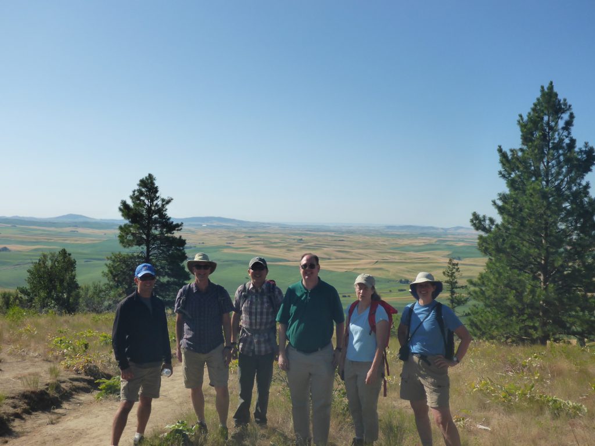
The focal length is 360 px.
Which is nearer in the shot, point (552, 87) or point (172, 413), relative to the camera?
point (172, 413)

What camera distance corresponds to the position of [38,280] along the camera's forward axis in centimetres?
2472

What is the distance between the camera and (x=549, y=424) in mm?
4977

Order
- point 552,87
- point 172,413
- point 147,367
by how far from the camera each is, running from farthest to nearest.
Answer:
1. point 552,87
2. point 172,413
3. point 147,367

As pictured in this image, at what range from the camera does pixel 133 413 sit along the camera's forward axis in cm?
577

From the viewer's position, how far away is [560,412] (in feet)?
17.6

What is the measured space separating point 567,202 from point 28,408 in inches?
724

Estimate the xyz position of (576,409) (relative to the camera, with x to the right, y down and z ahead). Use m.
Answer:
(4.11, 2.75, 5.34)

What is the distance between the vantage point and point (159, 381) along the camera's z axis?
173 inches

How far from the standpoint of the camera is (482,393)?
21.0ft

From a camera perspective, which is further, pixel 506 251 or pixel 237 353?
pixel 506 251

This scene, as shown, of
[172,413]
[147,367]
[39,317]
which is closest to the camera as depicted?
[147,367]

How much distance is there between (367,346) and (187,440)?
2.50 m

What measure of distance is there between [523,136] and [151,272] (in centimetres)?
1755

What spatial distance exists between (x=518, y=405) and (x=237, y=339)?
4.57m

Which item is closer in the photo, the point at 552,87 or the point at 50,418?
the point at 50,418

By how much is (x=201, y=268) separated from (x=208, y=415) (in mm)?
2378

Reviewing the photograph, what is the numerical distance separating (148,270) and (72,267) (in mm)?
26068

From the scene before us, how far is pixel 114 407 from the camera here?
6094 millimetres

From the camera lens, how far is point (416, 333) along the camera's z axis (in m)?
4.20

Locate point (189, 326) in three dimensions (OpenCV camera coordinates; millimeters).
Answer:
(-1382, 1330, 4648)

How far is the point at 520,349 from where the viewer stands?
11.0 metres

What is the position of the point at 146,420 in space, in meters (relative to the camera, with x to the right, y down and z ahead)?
(-1.82, 2.38, 4.36)
